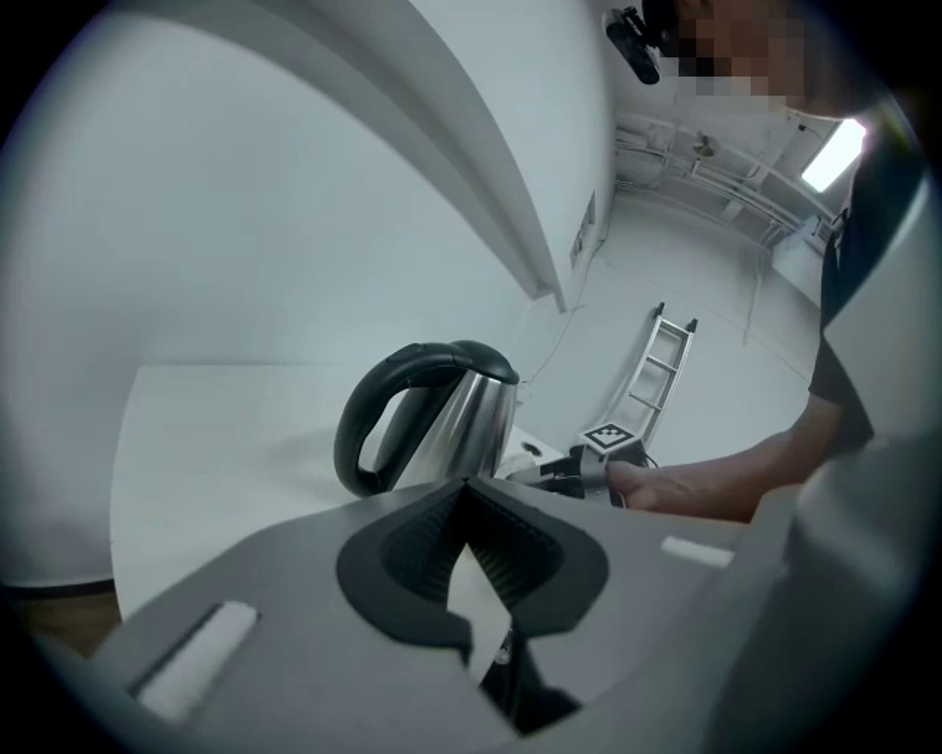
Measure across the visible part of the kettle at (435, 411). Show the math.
True span ≈ 16.8 cm
Opposite edges: (337, 429), (514, 398)
Apparent span = √((514 - 337)² + (429 - 398)²) = 180 px
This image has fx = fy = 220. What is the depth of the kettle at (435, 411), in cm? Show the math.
Distance from the camera = focal length × true span / apparent span = 220 × 16.8 / 180 = 20.5 cm
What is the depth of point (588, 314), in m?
1.848
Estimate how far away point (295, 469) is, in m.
0.222
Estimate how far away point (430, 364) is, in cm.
18.1
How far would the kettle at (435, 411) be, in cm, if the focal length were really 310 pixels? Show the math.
Distance from the camera = focal length × true span / apparent span = 310 × 16.8 / 180 = 28.9 cm
